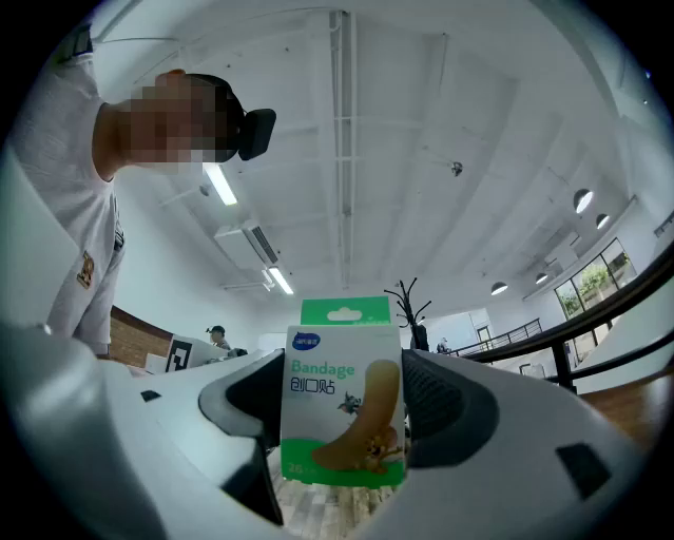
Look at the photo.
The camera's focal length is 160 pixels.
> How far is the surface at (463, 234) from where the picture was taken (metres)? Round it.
The depth is 3.74 metres.
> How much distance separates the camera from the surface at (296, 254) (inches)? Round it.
I'd say 154 inches.
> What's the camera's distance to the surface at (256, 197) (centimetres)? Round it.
About 259 centimetres.
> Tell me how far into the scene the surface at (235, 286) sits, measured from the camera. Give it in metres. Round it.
About 3.69 metres from the camera.
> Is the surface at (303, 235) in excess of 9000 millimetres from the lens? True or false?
False.
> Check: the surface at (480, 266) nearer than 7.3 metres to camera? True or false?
True.
